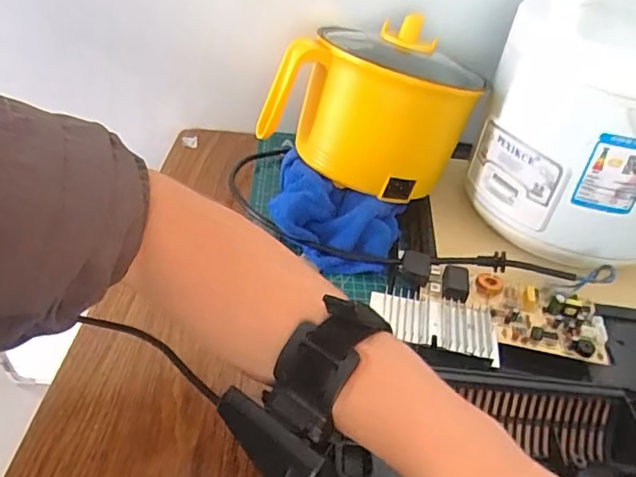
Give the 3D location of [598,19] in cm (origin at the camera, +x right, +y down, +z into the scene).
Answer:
(23.6, -18.4, 46.5)

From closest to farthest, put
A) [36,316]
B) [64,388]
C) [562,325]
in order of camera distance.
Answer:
[36,316] → [64,388] → [562,325]

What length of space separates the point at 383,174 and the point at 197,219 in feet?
0.757

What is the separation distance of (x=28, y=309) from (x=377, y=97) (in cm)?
31.9

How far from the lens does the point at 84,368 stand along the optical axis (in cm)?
37.8

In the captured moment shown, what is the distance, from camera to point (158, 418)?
13.70 inches

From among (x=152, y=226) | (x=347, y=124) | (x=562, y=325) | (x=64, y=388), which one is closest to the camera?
(x=152, y=226)

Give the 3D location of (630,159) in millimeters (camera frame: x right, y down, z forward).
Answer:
(235, -60, 419)

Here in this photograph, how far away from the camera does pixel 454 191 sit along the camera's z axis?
23.94 inches

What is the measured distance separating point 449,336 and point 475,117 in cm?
30.9

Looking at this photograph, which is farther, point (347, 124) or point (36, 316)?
point (347, 124)

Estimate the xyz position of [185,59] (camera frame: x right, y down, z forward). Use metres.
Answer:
(-0.167, -0.227, 0.662)

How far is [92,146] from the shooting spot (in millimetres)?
275

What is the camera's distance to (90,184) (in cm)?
26.2

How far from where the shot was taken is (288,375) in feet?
0.884

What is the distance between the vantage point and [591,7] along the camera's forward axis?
47.0cm

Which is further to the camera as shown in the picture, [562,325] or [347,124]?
[347,124]

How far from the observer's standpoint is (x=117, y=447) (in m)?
0.331

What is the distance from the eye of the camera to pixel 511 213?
1.620 feet

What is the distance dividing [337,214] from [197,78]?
0.301 m

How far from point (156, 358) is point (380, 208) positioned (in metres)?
0.246

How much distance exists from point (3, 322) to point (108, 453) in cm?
11.1
